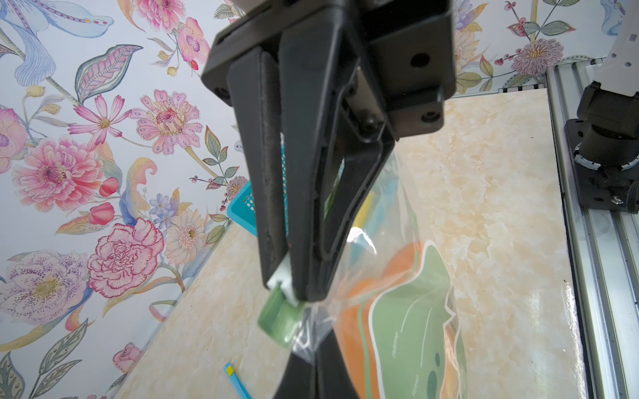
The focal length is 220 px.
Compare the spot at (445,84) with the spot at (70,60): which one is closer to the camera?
the spot at (445,84)
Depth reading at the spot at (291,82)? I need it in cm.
6.9 cm
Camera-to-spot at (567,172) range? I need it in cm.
38.8 cm
